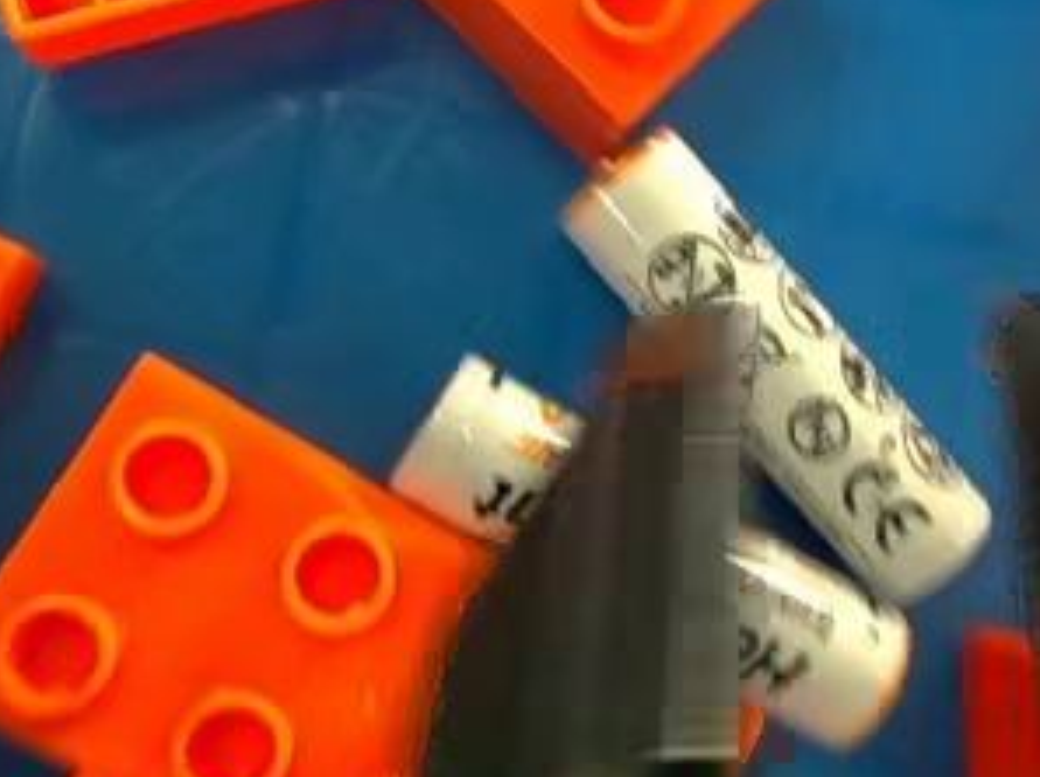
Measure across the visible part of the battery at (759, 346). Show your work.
Physical size ≈ 4.9 cm
Edge pixels: (606, 164), (953, 576)
Apparent size = √((953 − 606)² + (576 − 164)²) = 539 px
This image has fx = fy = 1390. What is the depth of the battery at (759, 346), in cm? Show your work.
Depth = focal length × physical size ÷ apparent size = 1390 × 4.9 ÷ 539 = 12.6 cm
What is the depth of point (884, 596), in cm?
12.6
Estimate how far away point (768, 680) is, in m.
0.118
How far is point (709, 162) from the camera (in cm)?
13.5
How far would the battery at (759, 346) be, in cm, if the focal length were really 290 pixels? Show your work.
Depth = focal length × physical size ÷ apparent size = 290 × 4.9 ÷ 539 = 2.6 cm
